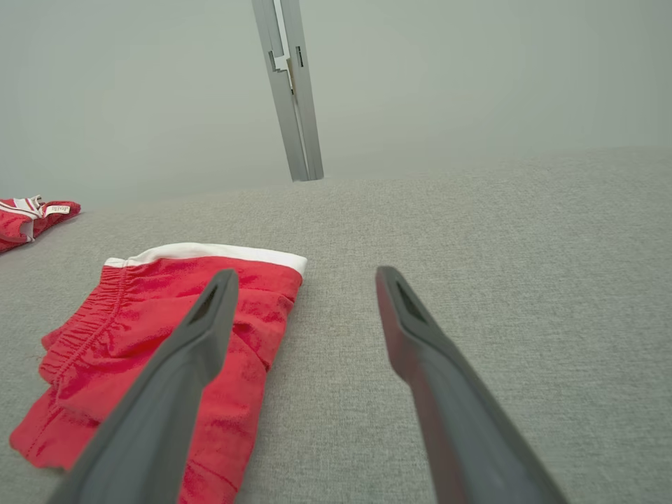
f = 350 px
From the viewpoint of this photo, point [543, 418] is 7 in away.
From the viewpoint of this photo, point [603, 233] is 12 in away.
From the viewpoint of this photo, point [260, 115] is 27 in away.
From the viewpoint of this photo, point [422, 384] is 3 in away.
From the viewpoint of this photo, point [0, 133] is 29 in away.
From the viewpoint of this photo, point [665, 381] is 8 in away.
